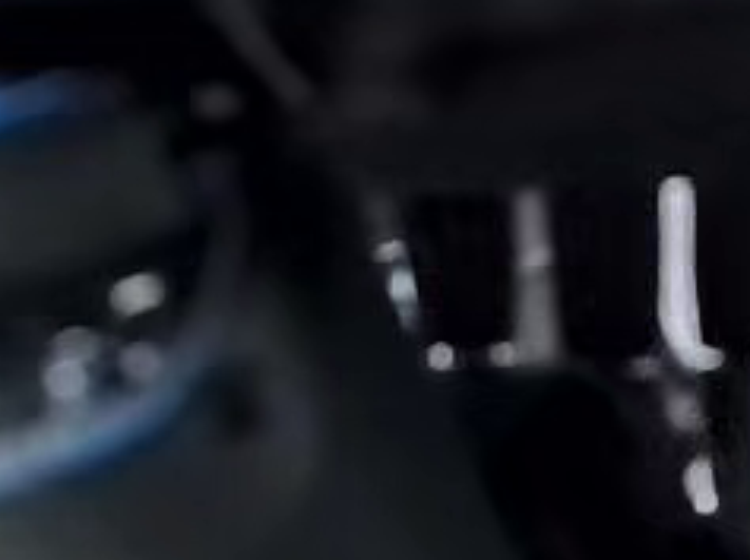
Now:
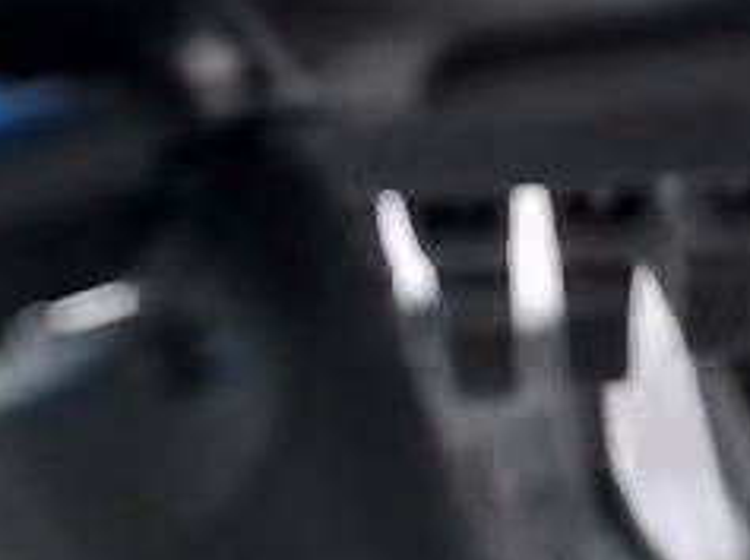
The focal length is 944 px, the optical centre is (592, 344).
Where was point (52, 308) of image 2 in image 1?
moved
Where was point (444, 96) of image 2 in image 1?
on the gripper
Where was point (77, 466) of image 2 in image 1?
on the gripper
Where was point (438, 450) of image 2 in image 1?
on the gripper
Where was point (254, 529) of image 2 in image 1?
on the gripper
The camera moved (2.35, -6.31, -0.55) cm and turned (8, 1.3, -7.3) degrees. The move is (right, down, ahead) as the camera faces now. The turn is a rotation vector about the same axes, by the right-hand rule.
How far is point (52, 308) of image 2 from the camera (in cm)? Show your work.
Match in image 1: it moved, so can't triangulate
Depth ~ 5.8 cm
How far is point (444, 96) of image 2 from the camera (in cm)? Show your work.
Match in image 1: it moves with the camera, so can't triangulate
Depth ~ 6.3 cm
